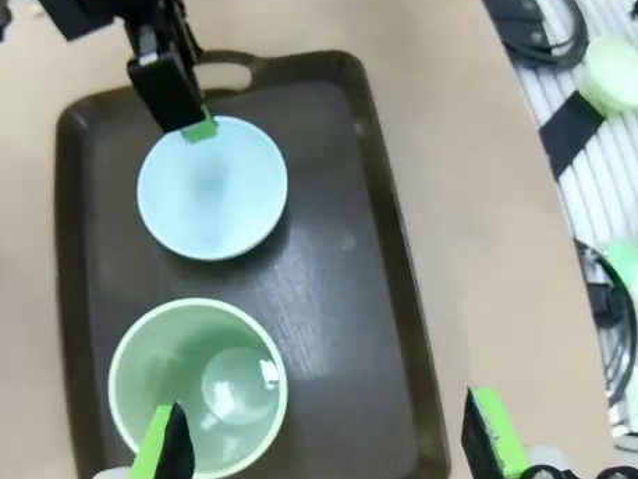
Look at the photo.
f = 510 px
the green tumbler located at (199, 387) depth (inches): 14
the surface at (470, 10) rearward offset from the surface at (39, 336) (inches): 4
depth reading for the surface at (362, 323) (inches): 16
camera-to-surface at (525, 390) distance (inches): 15
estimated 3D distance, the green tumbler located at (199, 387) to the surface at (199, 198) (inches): 6
